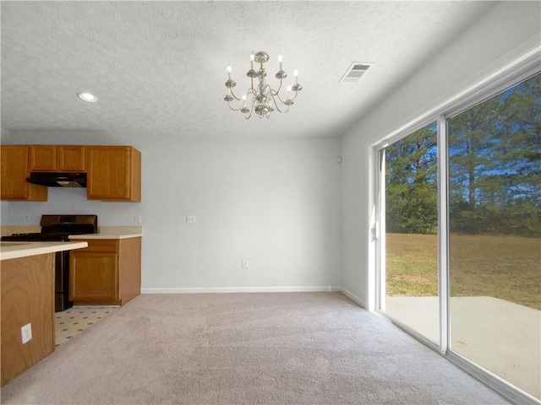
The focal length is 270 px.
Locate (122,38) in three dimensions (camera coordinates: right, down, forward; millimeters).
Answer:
(-1081, -1205, 1945)

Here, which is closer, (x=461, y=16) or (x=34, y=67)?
(x=461, y=16)

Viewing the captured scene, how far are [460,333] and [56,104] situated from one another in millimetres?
4669

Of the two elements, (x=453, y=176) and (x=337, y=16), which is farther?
(x=453, y=176)

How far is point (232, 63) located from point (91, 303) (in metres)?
3.53

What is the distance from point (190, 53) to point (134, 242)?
289cm

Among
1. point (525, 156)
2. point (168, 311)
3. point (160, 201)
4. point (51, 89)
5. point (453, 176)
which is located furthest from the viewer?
point (160, 201)

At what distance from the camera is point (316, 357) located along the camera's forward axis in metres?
2.20

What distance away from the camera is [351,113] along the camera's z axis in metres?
3.38

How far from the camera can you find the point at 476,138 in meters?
2.02

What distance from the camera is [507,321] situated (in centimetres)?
177

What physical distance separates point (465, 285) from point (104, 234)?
4336 millimetres

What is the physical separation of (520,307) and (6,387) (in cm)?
342

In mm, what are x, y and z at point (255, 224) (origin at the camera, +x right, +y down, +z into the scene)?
(-237, 346, 4254)

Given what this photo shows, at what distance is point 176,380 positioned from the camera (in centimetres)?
188

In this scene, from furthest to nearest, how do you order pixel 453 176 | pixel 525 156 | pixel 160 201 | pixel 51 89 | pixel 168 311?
pixel 160 201
pixel 168 311
pixel 51 89
pixel 453 176
pixel 525 156

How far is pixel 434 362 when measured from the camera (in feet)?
6.95

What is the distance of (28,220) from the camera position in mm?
4031

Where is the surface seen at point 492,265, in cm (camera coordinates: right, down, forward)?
(157, 44, 187)

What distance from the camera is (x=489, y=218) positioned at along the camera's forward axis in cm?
188

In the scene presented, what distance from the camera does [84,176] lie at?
12.4 ft

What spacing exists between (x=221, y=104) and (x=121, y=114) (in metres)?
1.36
